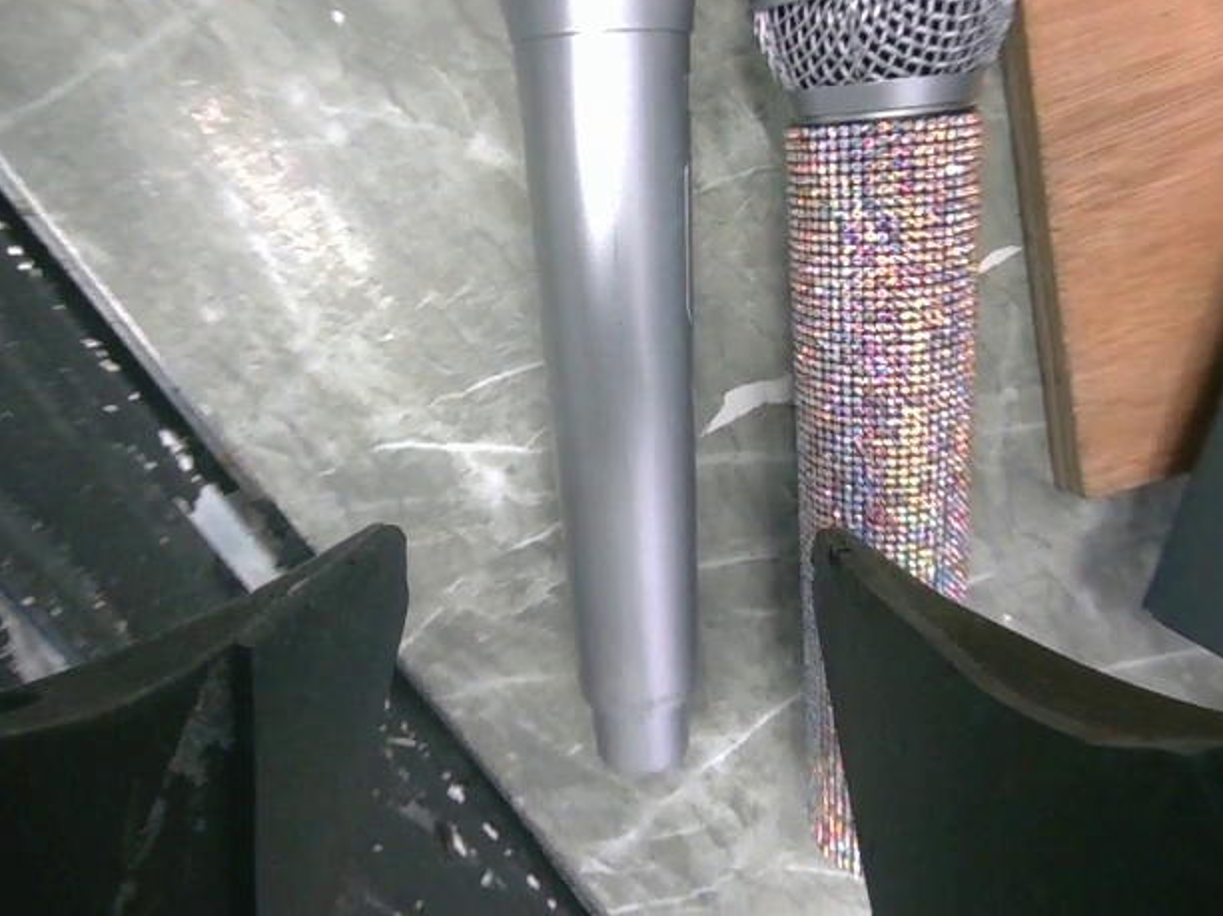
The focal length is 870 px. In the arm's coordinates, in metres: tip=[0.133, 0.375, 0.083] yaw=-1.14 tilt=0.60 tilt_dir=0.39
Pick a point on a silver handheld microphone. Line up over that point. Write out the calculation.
Silver handheld microphone: at (615, 338)
Going straight down, the gripper lands at: (607, 469)
Gap right in the picture ~ 0.002 m
Gap up in the picture ~ 0.029 m
Picture right, in the arm's axes = (cos(yaw), sin(yaw)) = (cos(-1.14), sin(-1.14)) = (0.418, -0.909)
Picture up, in the arm's axes = (-sin(yaw), cos(yaw)) = (0.909, 0.418)
Move = gap right * picture right + gap up * picture up = 0.002 * (0.418, -0.909) + 0.029 * (0.909, 0.418) = (0.027, 0.010) m
Goal = tip + move = (0.133, 0.375) + (0.027, 0.010) = (0.160, 0.385) m
Distance to move = sqrt(0.027**2 + 0.010**2) = 0.029 m
Already lined up (within 0.02 m)? 0.029 >= 0.02, so no
